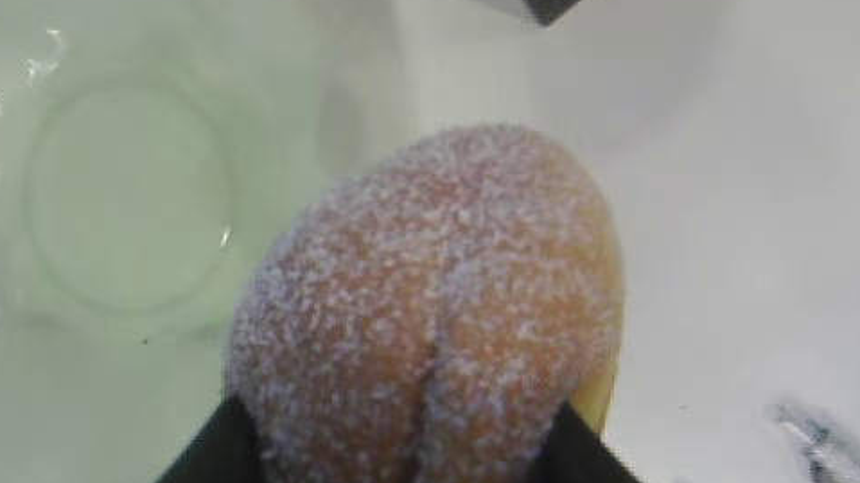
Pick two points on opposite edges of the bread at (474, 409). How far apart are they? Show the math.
True size ≈ 4.5 cm
Edge pixels: (248, 409), (605, 409)
Apparent size = 605 - 248 = 357 px
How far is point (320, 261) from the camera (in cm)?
10.6
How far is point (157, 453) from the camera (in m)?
0.301
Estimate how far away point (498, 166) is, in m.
0.122
